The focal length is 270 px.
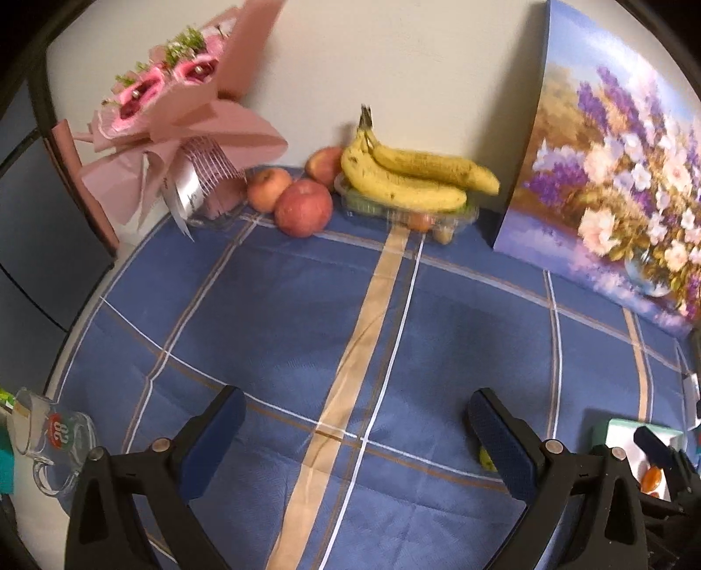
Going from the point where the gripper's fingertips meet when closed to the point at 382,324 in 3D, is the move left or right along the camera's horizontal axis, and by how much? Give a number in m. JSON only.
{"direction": "right", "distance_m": 0.028}

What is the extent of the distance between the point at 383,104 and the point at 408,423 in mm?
400

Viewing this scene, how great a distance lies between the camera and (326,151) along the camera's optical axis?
346 millimetres

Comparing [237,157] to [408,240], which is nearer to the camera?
[237,157]

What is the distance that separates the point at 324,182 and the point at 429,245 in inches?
6.57

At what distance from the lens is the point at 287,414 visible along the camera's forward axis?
0.726 feet

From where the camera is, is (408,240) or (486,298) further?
(408,240)

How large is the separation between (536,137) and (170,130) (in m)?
0.38

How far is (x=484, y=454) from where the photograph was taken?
195 millimetres

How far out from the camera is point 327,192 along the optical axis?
1.046 ft

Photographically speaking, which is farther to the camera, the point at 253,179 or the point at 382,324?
the point at 253,179

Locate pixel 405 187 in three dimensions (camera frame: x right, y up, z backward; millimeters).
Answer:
(61, 146, -299)

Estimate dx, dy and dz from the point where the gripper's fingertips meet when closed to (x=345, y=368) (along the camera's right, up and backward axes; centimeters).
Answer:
(-0.8, -2.2, -11.5)

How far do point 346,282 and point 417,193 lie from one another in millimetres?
139

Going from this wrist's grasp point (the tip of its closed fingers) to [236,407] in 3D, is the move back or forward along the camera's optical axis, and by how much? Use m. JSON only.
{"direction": "back", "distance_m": 0.035}

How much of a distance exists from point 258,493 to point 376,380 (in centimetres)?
15.1

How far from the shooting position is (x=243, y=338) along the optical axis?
0.855 feet

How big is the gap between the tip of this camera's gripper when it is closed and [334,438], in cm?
11.3

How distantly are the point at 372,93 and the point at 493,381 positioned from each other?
15.66 inches

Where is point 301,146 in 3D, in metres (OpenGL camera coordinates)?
(-0.089, 0.272, -0.388)

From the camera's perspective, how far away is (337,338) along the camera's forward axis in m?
0.26

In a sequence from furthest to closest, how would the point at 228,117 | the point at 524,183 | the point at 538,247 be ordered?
the point at 538,247, the point at 524,183, the point at 228,117

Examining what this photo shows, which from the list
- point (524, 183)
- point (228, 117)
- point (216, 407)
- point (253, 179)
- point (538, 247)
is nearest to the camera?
point (216, 407)

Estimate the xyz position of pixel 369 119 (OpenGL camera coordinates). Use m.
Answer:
(0.019, 0.250, -0.292)

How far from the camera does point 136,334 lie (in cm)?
25.7

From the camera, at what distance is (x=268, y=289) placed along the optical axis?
0.960 ft

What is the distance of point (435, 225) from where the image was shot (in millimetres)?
327
